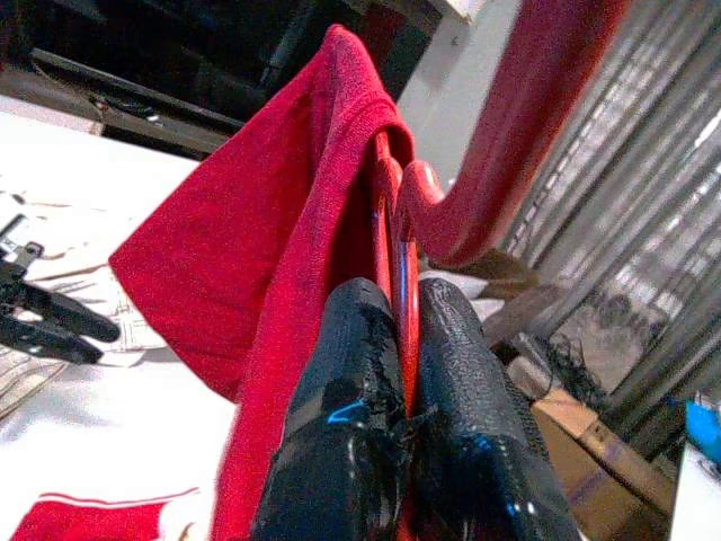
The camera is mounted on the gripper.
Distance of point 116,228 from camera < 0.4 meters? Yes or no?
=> no
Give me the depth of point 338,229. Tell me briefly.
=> Looking through the camera, point 338,229 is about 0.127 meters away.
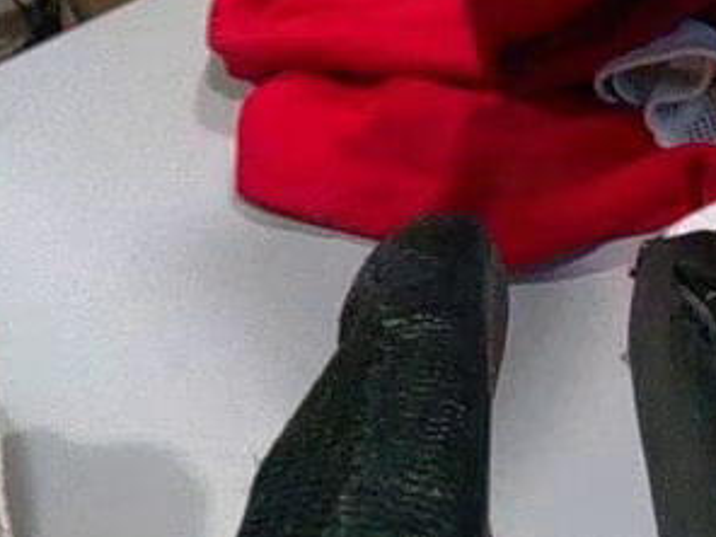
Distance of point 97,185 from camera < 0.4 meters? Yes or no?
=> no
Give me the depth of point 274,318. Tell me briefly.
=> Looking through the camera, point 274,318 is about 0.363 meters away.
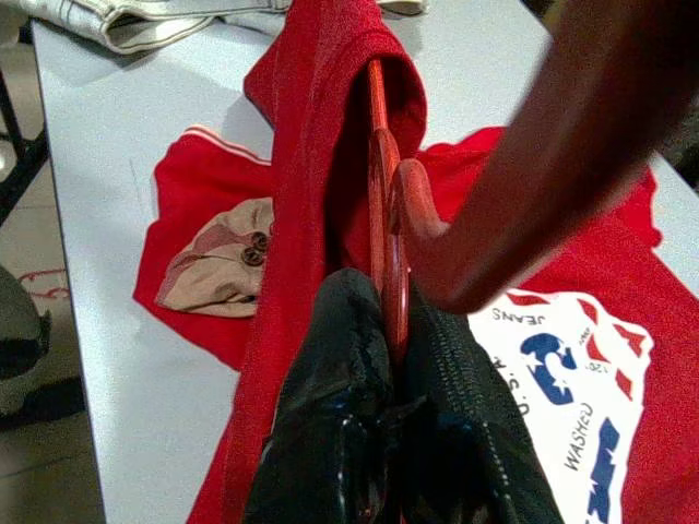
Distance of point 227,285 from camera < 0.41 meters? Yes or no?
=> yes
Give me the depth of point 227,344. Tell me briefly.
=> Looking through the camera, point 227,344 is about 0.225 meters away.
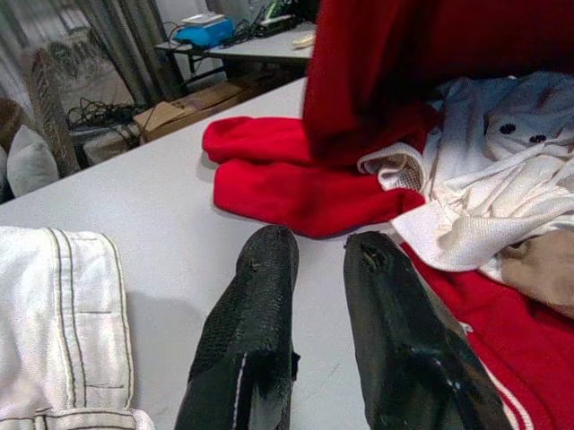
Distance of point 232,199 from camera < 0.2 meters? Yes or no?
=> no
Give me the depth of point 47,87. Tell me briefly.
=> Looking through the camera, point 47,87 is about 1.156 meters away.
